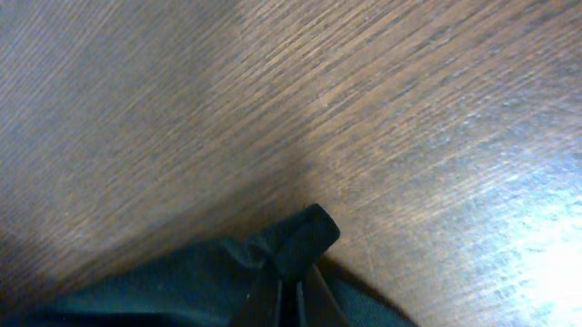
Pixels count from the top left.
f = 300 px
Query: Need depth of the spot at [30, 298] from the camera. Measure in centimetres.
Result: 16.9 centimetres
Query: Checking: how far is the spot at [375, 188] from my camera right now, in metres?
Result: 0.106 metres
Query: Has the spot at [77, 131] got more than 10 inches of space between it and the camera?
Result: no
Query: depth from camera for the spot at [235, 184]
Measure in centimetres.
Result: 12.2 centimetres
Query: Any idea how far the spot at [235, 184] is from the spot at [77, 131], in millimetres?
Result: 88 millimetres
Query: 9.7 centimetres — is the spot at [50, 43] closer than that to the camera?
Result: no
